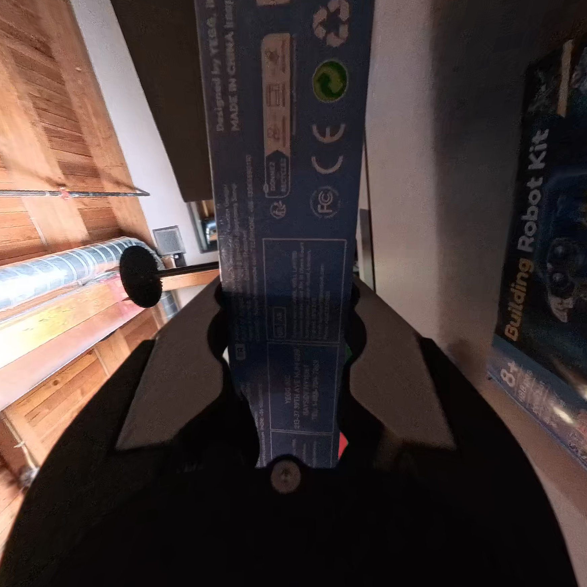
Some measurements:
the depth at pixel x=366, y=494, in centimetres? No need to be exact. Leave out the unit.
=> 5
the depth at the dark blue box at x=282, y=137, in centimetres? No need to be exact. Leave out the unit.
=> 10
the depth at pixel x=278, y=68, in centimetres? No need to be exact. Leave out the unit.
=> 9
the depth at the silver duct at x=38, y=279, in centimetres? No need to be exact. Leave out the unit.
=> 179
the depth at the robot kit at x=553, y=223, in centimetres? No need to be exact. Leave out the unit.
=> 13
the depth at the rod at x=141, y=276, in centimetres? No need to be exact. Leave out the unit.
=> 172
